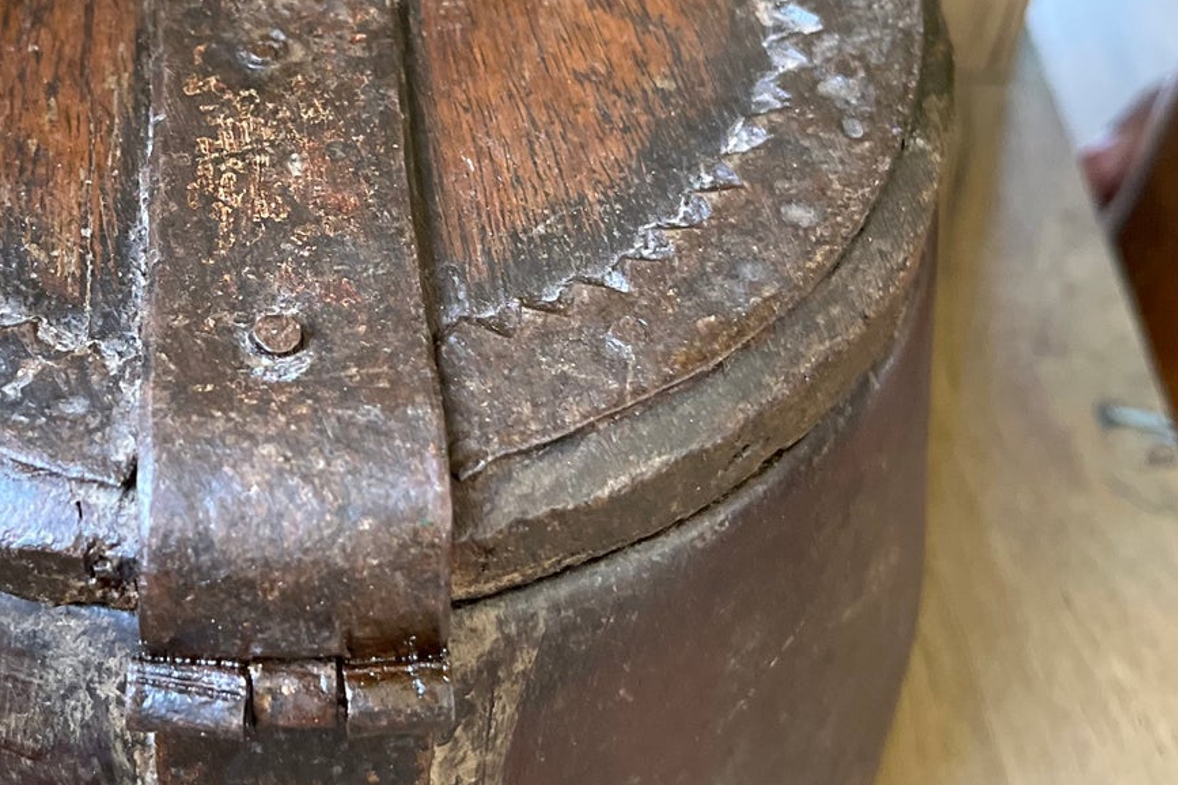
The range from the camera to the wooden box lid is 426 millimetres.
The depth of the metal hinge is 378 millimetres.
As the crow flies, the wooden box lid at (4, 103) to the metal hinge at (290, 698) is 102 millimetres.
